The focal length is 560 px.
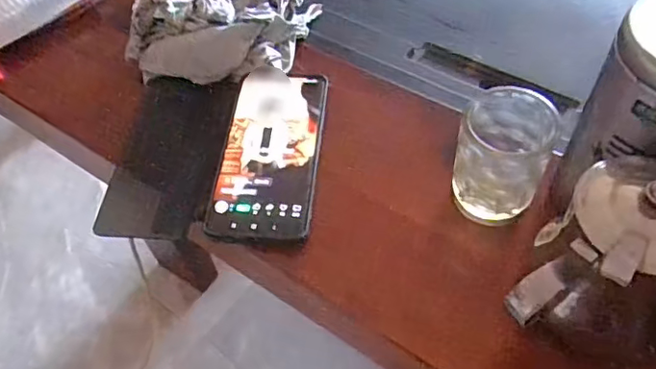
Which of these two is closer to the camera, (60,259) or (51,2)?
(51,2)

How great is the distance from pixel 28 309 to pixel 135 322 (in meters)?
0.224

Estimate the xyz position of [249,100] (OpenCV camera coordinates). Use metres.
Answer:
(-0.065, -0.070, 0.463)

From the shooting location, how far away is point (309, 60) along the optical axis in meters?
0.503

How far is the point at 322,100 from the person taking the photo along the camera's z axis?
46.0 cm

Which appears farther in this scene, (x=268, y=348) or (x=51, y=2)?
(x=268, y=348)

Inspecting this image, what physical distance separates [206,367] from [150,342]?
0.121 meters

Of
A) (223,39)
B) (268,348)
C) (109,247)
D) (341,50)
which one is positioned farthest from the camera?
(109,247)

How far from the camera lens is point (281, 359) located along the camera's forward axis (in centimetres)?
103.7

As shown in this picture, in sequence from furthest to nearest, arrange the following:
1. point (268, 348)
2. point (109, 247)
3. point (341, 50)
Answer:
point (109, 247) > point (268, 348) > point (341, 50)

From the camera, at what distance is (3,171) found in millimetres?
1322

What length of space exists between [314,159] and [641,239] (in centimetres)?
23.1

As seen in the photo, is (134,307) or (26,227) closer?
(134,307)

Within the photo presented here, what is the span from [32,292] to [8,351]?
4.68 inches

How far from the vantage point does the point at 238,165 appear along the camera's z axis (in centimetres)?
42.6

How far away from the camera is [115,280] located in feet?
3.707

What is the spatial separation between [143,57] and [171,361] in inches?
28.15

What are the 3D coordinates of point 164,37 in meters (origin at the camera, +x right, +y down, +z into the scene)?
(-0.141, -0.127, 0.482)

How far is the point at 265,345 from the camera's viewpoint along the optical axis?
105.1 cm

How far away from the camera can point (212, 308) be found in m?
1.093

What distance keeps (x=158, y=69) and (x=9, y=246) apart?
92.1 cm

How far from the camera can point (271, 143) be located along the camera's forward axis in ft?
1.429

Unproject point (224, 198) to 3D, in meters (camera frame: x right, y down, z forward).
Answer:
(-0.076, 0.010, 0.409)
